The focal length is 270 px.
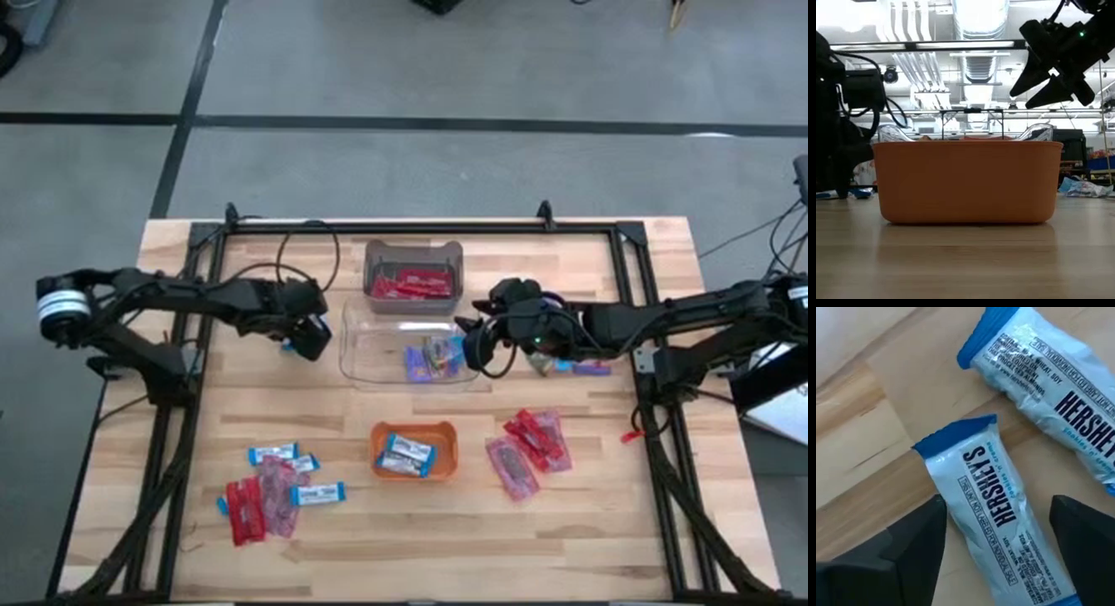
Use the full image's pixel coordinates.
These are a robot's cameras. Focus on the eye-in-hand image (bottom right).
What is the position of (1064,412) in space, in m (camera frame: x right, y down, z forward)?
(0.033, -0.015, 0.089)

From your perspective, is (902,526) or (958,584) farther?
(958,584)

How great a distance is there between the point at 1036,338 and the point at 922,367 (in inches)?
1.78

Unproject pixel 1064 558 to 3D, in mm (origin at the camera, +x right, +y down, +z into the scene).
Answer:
(36, 37, 95)

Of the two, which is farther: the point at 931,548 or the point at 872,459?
the point at 872,459

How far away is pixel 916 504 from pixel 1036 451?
0.172ft

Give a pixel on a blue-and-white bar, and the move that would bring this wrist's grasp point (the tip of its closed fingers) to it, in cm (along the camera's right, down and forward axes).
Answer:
(999, 506), offset (-0.3, -0.2, -1.3)

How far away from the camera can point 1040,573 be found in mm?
96

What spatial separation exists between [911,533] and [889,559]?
1.4 centimetres

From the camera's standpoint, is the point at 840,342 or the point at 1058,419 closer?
the point at 1058,419

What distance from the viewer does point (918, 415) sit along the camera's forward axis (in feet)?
0.36

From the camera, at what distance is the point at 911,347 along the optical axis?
0.11 m

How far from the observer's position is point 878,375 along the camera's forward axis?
4.39 inches

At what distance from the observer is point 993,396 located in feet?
0.34

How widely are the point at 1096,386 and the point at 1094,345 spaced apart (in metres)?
0.02

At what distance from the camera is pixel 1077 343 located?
86 millimetres

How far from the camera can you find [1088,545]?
0.08 metres

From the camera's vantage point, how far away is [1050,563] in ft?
0.32
